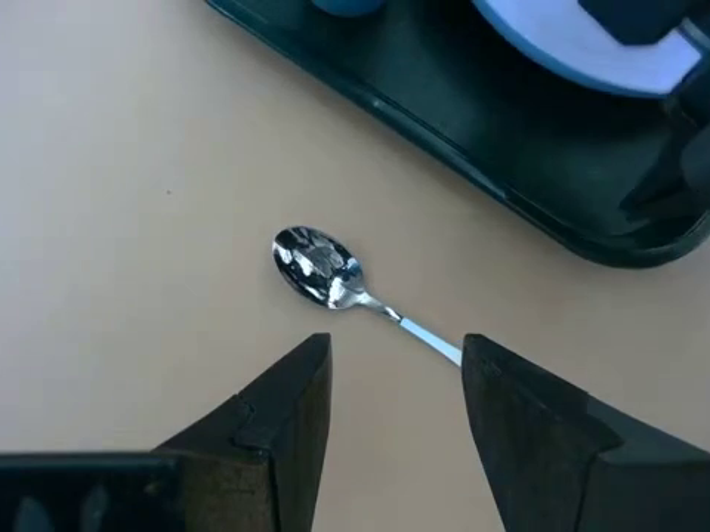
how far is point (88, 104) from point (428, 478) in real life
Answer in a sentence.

My estimate is 11.3 inches.

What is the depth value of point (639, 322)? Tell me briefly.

About 11.4 inches from the camera.

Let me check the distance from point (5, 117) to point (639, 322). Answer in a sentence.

That's roughly 15.3 inches.

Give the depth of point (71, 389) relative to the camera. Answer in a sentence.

It's roughly 9.6 inches from the lens.

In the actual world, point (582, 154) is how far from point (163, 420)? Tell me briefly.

11.2 inches or so.

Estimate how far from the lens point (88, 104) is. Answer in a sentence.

Its depth is about 10.9 inches.

